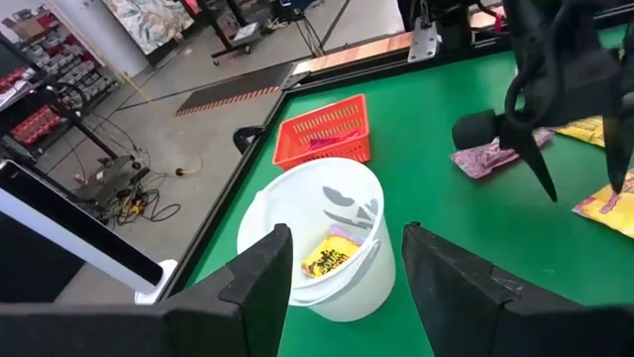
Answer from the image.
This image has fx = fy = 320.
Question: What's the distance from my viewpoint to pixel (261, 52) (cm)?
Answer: about 390.4 cm

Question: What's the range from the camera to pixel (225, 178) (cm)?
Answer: about 231.9 cm

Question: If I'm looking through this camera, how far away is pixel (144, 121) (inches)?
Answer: about 158.3 in

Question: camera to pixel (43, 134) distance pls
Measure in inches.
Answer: about 169.3 in

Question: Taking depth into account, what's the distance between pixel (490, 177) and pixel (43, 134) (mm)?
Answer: about 5605 mm

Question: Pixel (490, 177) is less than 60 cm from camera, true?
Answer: yes

